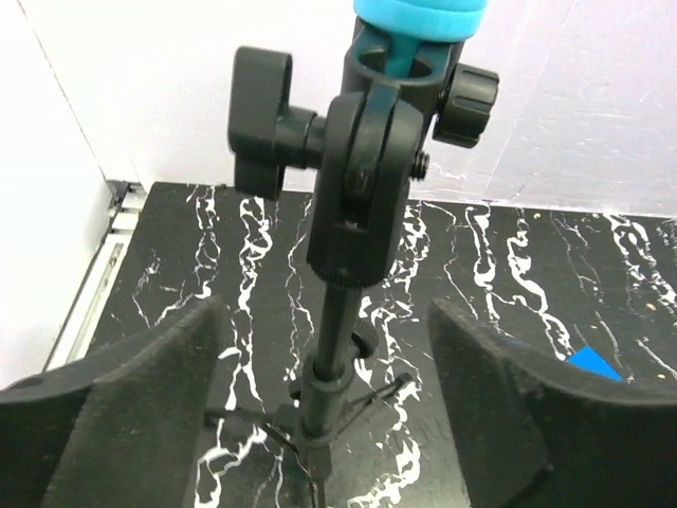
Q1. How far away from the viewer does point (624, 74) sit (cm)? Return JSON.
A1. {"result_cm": 34.3}

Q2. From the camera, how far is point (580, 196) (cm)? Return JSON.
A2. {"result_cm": 44.6}

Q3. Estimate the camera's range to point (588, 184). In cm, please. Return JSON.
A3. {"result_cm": 43.4}

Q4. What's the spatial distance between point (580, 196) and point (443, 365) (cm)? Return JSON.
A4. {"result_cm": 40.8}

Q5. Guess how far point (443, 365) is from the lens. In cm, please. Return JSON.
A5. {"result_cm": 12.8}

